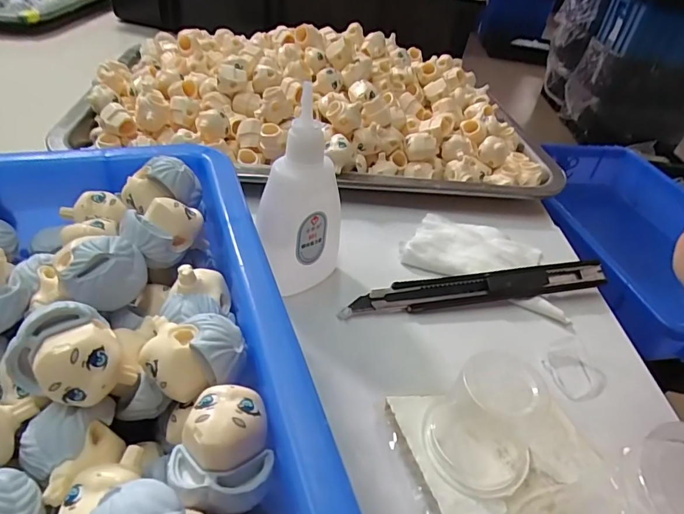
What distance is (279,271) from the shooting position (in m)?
0.215

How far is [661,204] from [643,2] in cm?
196.4

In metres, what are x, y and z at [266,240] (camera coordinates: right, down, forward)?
(-0.034, -0.008, 0.204)

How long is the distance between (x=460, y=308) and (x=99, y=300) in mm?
167

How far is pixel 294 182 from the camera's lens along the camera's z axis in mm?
194

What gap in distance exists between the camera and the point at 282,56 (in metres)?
0.347

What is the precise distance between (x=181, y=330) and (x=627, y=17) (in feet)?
9.006

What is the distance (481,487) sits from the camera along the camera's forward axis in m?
0.153

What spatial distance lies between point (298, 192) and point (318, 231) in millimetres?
27

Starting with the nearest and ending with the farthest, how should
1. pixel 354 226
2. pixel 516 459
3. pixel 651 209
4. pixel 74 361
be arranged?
1. pixel 74 361
2. pixel 516 459
3. pixel 354 226
4. pixel 651 209

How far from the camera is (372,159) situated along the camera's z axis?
31.9 centimetres

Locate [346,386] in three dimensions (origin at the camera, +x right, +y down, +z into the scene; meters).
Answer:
(0.002, 0.054, 0.190)

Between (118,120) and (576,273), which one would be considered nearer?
(576,273)

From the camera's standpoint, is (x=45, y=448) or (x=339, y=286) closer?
(x=45, y=448)

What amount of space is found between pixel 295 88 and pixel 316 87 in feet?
0.090

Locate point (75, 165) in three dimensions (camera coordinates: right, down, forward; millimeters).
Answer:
(-108, -37, 184)

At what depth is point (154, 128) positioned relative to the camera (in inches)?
11.87

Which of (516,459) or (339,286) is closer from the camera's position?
(516,459)

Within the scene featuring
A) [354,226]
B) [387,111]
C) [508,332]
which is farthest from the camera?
[387,111]

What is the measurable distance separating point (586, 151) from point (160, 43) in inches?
24.84

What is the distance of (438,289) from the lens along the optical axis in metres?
0.231

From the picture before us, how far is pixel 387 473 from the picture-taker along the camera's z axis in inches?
6.42

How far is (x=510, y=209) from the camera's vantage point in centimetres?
32.1
